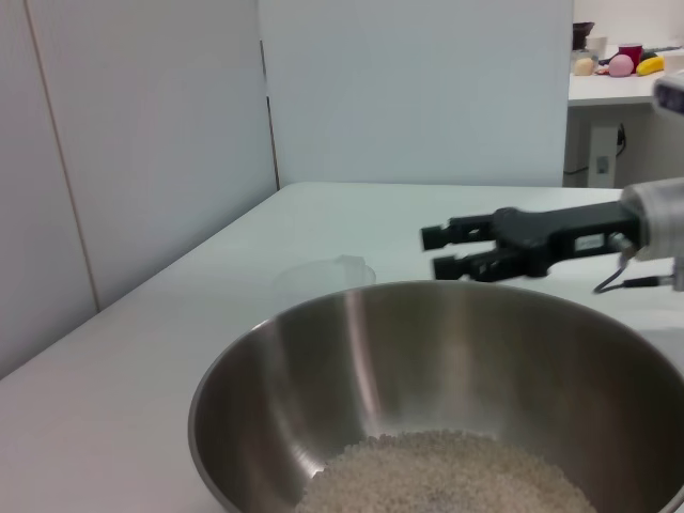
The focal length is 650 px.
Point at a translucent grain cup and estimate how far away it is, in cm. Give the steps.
Position in the image: (321, 280)
Opposite edges: (274, 292), (367, 265)
Apparent span = sqrt((367 - 274)^2 + (292 - 265)^2) = 97 px
Real span ≈ 9.4 cm
Depth = focal length * real span / apparent span = 650 * 9.4 / 97 = 63.0 cm
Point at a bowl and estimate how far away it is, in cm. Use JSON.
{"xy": [429, 342], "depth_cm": 40.4}
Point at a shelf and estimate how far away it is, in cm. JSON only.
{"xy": [627, 82], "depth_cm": 171.5}
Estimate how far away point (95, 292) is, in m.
0.620
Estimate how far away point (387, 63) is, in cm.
83.9
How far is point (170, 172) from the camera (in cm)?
71.2
